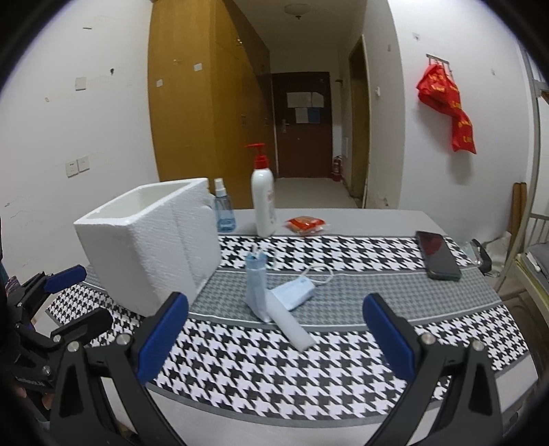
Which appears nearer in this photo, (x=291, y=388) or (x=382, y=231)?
(x=291, y=388)

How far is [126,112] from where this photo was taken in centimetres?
104.5

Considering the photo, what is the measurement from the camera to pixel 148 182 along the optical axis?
4.676 ft

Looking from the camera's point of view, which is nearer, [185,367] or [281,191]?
[185,367]

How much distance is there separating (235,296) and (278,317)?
0.088 m

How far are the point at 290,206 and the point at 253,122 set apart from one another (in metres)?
1.156

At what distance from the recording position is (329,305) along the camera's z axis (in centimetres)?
28.0

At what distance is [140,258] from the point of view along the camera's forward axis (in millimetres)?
196

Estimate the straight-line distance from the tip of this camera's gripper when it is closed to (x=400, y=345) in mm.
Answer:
82

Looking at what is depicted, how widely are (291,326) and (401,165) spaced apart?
1353 mm

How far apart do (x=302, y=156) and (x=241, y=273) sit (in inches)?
147.69

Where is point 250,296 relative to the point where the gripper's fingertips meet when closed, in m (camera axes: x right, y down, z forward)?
(-0.034, 0.047, 0.141)

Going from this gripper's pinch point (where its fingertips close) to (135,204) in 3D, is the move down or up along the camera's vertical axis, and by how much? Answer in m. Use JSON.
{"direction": "up", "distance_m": 0.093}

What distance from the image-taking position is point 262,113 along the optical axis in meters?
2.620

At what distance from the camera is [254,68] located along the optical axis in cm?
205.6

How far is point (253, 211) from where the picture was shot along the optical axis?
60.3 centimetres

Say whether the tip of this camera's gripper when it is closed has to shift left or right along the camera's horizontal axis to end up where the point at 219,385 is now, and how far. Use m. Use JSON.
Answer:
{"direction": "left", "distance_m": 0.063}

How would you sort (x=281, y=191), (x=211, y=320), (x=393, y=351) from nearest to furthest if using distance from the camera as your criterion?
1. (x=393, y=351)
2. (x=211, y=320)
3. (x=281, y=191)

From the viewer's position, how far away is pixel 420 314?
23.4cm

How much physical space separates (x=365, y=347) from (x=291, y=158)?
3908 mm

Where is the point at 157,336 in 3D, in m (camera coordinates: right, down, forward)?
(-0.050, 0.044, 0.071)

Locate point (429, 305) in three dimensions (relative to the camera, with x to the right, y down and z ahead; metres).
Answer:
(0.237, 0.110, 0.244)

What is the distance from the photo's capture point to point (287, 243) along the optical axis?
440mm

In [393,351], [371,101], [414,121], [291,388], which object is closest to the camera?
[393,351]

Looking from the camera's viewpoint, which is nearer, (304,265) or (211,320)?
(211,320)

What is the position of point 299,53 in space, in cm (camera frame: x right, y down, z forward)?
(43.4, -326.5, 274.8)

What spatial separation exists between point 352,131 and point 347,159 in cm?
59.6
